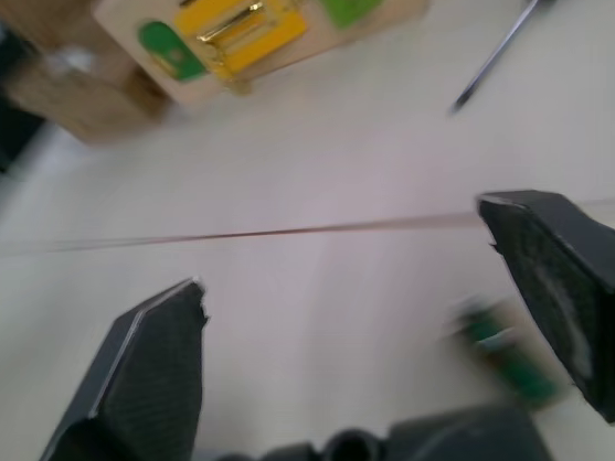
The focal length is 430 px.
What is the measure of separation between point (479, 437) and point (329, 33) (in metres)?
0.39

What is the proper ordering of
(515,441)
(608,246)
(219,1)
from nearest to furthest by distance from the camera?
(515,441), (608,246), (219,1)

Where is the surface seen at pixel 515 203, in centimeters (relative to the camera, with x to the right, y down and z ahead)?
(3.9, -0.5, 8.1)

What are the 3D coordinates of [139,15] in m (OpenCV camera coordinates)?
(-0.160, -0.205, 0.407)

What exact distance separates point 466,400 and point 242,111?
1.012 feet

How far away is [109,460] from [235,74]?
409mm

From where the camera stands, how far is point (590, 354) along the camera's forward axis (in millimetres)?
65

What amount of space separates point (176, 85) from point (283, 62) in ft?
0.41

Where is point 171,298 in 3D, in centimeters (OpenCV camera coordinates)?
(-2.8, 1.4, 8.9)

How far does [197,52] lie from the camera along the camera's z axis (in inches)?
16.40

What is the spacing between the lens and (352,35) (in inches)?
14.63

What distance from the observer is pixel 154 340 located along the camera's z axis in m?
0.08

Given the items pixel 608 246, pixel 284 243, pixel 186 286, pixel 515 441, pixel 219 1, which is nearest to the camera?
pixel 515 441

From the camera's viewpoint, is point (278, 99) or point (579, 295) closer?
point (579, 295)

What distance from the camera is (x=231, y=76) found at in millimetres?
421

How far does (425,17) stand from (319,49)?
96 millimetres

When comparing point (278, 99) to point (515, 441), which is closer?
point (515, 441)

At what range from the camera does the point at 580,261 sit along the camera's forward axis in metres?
0.06

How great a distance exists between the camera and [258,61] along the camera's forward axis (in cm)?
41.3

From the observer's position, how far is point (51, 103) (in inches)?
20.68

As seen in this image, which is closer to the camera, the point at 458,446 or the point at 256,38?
the point at 458,446

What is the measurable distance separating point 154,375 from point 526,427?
5.7cm

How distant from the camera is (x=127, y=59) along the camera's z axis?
1.528 feet
